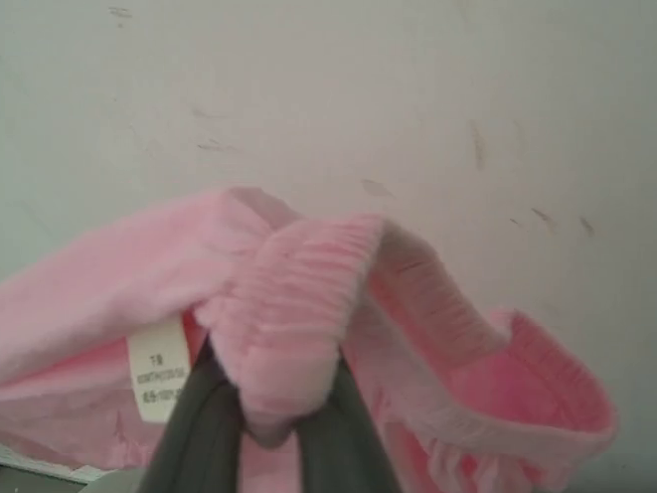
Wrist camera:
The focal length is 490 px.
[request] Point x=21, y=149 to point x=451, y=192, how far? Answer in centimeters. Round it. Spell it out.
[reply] thirty-one centimetres
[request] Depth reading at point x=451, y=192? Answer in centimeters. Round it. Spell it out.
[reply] twenty-seven centimetres
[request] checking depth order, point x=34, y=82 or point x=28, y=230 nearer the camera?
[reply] point x=34, y=82
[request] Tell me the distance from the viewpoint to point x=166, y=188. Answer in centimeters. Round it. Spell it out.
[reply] thirty-three centimetres
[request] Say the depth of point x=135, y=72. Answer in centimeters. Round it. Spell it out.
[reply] twenty-six centimetres
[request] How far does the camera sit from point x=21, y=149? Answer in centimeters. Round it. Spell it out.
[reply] thirty-four centimetres
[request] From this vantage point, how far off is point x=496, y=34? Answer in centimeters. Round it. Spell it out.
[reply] twenty centimetres
